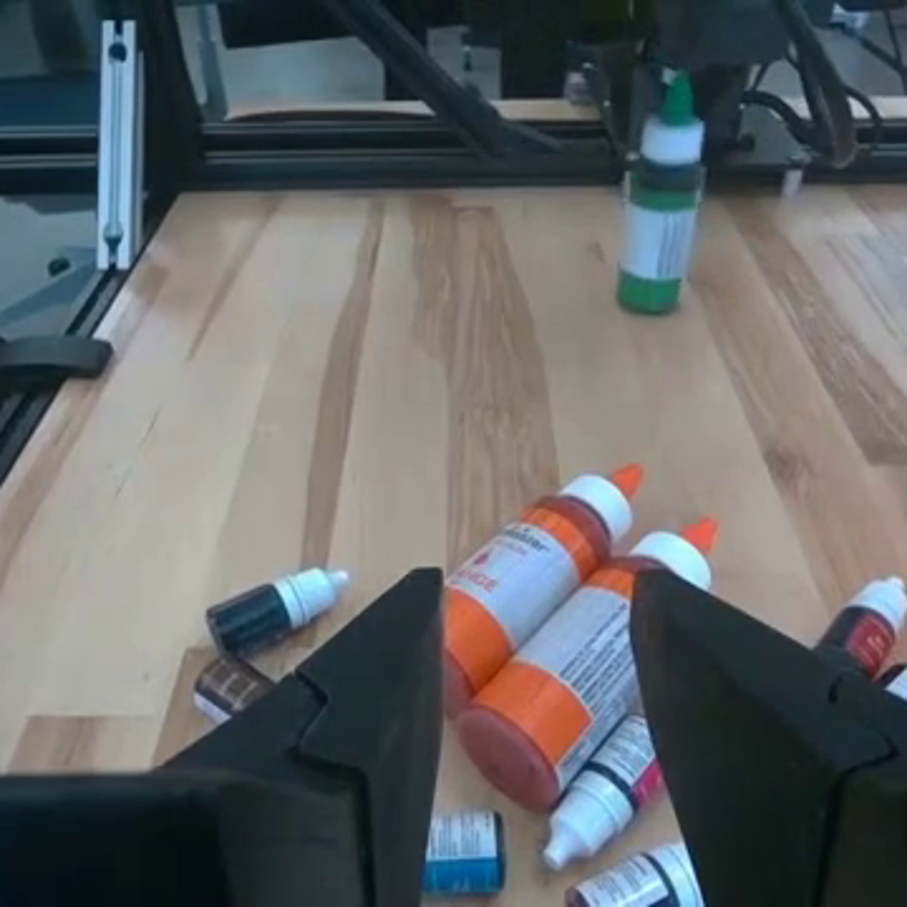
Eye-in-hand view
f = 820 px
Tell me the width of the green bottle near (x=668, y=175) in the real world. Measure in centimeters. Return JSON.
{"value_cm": 3.5}
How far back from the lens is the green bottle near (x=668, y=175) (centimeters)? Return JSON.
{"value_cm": 38.7}
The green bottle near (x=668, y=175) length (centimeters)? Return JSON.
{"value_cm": 11.8}
